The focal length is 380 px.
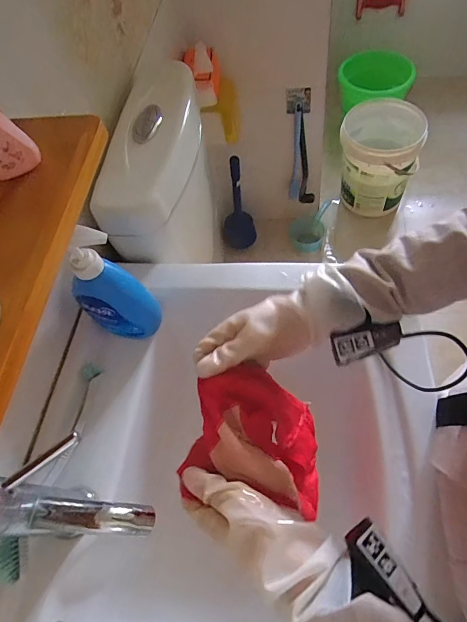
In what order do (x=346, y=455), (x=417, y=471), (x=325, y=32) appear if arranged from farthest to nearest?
(x=325, y=32)
(x=346, y=455)
(x=417, y=471)

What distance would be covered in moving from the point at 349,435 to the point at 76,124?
792 mm

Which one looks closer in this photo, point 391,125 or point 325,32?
point 325,32

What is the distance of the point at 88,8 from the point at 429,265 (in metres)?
0.65

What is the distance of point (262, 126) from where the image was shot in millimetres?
1327

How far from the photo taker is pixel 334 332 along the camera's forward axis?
0.37m

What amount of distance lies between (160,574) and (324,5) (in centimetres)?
129.6

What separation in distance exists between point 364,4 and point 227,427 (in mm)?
2357

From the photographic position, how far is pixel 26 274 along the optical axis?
0.32 metres

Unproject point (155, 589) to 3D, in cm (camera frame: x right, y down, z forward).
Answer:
(-10.7, 39.6, 57.3)

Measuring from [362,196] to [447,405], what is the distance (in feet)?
4.48

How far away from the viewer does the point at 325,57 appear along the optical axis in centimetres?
112.5

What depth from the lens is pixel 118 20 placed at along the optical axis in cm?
71.2

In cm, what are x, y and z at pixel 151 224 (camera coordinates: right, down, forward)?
(-12.4, -13.7, 61.3)

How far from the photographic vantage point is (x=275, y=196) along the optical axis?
1.56 m

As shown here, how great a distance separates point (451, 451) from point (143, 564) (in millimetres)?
465

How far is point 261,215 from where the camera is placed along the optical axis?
161.8 centimetres

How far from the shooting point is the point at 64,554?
52.7 cm

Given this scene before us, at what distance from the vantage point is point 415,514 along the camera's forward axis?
0.45 metres

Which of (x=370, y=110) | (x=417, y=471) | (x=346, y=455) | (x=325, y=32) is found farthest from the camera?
(x=370, y=110)

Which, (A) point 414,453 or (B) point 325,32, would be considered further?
(B) point 325,32

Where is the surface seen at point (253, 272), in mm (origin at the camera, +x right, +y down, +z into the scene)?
(36, -62, 611)
